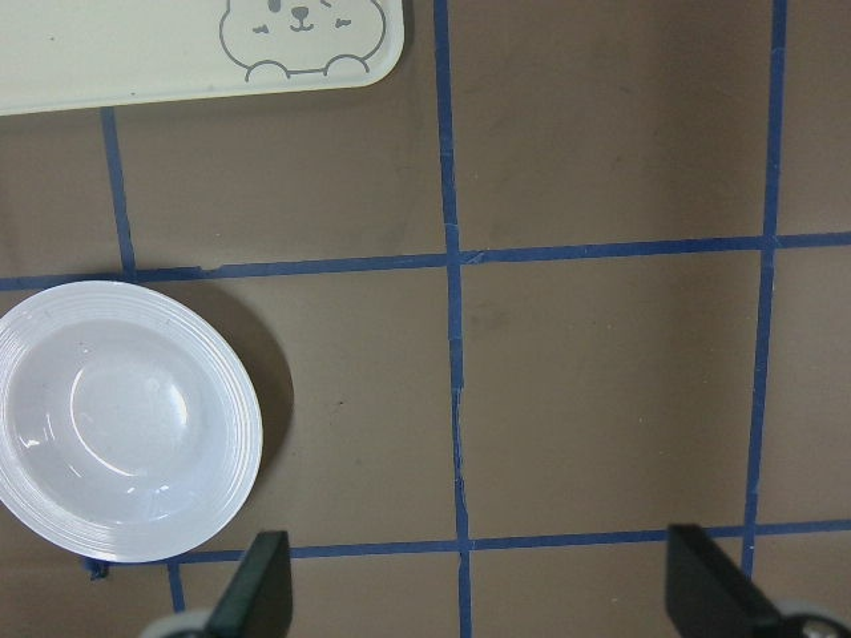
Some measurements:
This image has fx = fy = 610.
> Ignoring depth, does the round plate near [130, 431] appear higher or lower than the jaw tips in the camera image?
In the camera image, the round plate near [130, 431] appears higher than the jaw tips.
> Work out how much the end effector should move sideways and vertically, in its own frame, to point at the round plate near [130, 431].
To center the round plate near [130, 431] on the tool axis, the gripper moves 24.8 cm to the left and 6.0 cm down.
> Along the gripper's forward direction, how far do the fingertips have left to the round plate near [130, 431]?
32.1 cm forward.
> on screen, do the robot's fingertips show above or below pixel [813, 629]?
In the image, the robot's fingertips are above pixel [813, 629].
